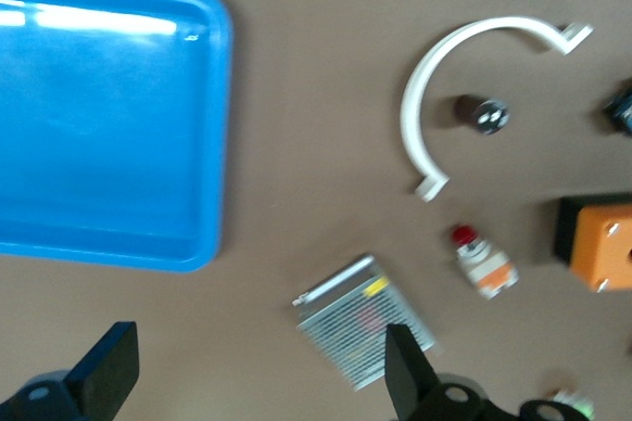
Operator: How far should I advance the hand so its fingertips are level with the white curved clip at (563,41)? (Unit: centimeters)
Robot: ~20.2 cm
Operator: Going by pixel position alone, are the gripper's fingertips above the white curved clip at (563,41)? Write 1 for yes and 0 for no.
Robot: 0
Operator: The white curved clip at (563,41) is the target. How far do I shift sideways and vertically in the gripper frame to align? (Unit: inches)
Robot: right: 9.5 in; up: 6.6 in
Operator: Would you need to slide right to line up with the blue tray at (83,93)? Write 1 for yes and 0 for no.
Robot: 0
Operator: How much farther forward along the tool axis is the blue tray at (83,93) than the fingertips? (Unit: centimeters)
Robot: ~24.0 cm
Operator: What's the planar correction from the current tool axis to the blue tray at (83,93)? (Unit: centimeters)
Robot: left: 18.2 cm; up: 13.0 cm
